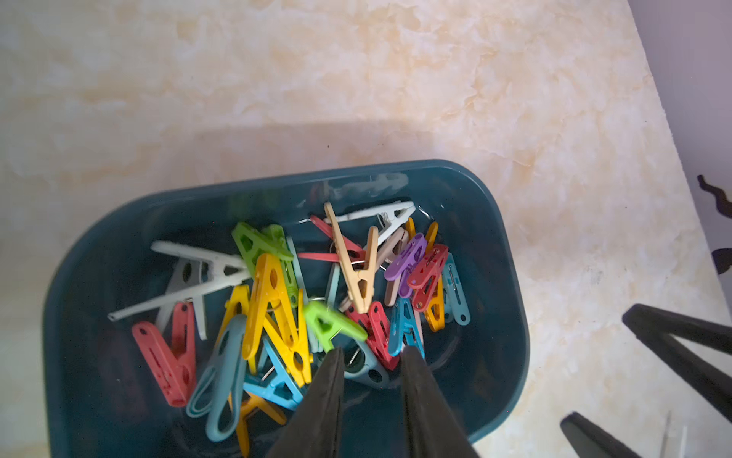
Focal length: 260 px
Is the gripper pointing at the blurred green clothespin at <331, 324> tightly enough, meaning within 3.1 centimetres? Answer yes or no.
No.
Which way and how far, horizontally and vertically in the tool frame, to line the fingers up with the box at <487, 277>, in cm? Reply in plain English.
The in-plane displacement from the gripper axis to the box at <487, 277> amounts to 9.7 centimetres to the right and 4.3 centimetres down.
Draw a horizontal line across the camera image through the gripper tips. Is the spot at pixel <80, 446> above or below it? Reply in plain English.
The spot at pixel <80, 446> appears below the gripper tips in the camera image.
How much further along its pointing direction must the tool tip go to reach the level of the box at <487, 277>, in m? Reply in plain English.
Only counting the approach direction, the box at <487, 277> is forward of the fingertip plane by 0.103 metres.
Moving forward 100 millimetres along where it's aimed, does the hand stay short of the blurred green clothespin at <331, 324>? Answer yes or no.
No.
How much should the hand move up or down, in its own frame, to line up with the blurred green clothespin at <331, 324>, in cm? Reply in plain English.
The up/down offset of the blurred green clothespin at <331, 324> from the tool axis, in the end effector's frame, is 5.1 centimetres down.
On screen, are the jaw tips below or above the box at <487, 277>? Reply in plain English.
In the image, the jaw tips are below the box at <487, 277>.
